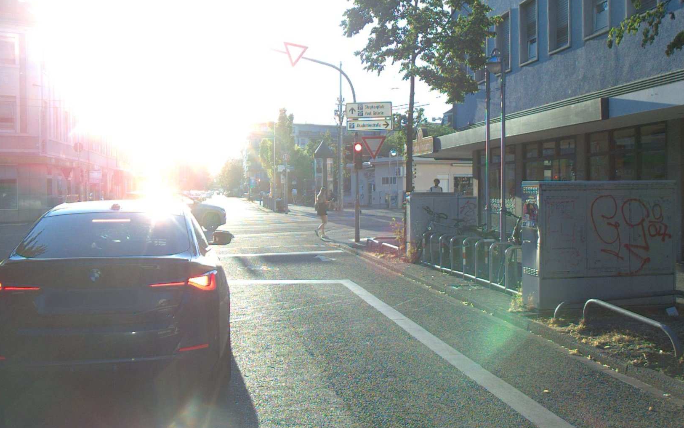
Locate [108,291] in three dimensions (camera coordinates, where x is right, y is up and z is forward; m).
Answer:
(-1.58, -0.50, 4.60)

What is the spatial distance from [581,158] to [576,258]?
9.02 metres

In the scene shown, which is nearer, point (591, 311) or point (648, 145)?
point (591, 311)

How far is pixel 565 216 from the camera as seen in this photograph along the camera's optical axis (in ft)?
29.2

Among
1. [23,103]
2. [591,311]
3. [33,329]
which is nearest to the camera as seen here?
[33,329]

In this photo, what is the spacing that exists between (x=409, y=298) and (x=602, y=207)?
3110 mm

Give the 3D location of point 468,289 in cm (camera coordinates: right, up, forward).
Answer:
(201, -114, 1082)

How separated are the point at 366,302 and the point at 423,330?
2.02m

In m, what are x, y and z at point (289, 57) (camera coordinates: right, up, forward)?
(-1.68, 4.72, 21.43)

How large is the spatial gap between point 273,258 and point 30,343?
12212mm

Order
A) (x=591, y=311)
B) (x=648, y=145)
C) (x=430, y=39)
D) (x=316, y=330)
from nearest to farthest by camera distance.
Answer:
(x=316, y=330) → (x=591, y=311) → (x=648, y=145) → (x=430, y=39)

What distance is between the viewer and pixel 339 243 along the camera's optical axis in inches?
854

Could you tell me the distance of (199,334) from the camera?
461 cm

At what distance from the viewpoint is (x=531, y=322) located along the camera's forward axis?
830 centimetres

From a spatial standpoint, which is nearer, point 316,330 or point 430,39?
point 316,330

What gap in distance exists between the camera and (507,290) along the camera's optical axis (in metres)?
10.7

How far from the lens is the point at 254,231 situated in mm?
27860

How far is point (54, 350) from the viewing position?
171 inches

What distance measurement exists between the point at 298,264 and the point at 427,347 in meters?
8.26

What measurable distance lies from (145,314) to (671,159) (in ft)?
40.5

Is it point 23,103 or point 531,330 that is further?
point 23,103

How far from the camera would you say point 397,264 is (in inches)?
576

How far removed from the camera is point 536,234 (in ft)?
29.9
